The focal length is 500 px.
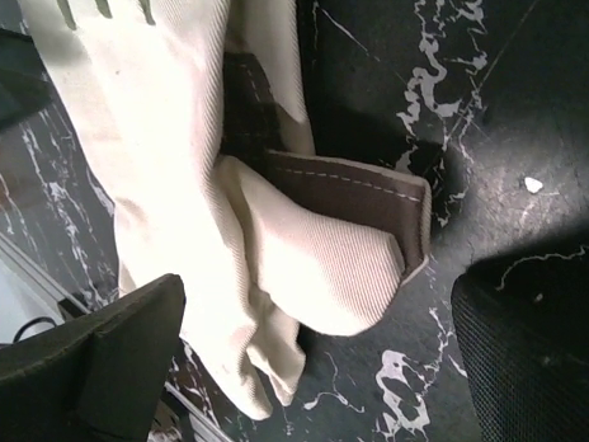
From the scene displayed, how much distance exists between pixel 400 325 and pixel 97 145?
6.14 inches

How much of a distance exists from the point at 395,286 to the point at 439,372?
0.203ft

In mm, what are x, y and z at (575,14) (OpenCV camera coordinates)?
(56, -41, 95)

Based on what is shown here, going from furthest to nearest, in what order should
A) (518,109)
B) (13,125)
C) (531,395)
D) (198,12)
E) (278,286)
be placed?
(13,125) → (278,286) → (198,12) → (518,109) → (531,395)

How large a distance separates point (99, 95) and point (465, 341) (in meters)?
0.17

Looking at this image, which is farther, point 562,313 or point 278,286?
point 278,286

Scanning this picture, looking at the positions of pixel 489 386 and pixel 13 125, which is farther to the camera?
pixel 13 125

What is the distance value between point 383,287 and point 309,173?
0.04m

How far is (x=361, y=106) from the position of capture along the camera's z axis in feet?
0.47

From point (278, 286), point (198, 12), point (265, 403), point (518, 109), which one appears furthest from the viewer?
point (265, 403)

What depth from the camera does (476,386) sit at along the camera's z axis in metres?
0.12

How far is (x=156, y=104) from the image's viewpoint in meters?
0.17

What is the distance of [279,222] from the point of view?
148 mm

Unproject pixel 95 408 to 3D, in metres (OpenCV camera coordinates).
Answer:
(-0.036, 0.034, 0.093)

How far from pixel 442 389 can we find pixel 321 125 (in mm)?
104

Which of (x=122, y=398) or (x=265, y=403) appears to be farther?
(x=265, y=403)

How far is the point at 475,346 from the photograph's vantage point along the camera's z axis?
4.82 inches

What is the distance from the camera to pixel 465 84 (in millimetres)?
118

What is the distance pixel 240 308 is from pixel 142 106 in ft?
0.26

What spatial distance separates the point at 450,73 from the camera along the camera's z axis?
11.9 cm

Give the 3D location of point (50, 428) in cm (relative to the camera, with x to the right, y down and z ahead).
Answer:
(-3.7, 3.2, 7.8)

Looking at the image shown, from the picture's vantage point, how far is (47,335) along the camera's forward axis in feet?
0.32

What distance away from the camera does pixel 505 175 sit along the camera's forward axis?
0.12m
